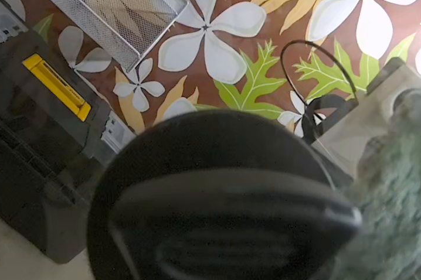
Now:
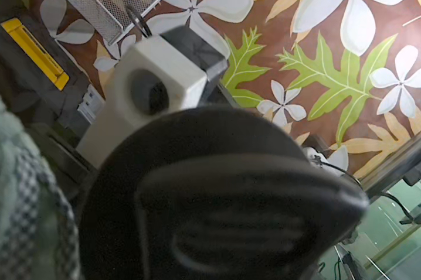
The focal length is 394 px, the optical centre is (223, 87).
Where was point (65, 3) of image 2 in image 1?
[82, 33]
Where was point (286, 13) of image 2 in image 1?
[300, 22]
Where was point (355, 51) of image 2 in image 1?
[373, 54]
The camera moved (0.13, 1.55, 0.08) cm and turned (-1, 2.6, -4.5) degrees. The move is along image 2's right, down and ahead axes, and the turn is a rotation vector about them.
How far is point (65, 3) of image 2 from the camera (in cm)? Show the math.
In image 1: (82, 33)
Lens distortion: small, but non-square pixels can throw off triangulation
Depth: about 73.3 cm
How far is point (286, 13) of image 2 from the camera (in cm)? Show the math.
In image 1: (300, 22)
Lens distortion: small, but non-square pixels can throw off triangulation
Depth: about 78.2 cm
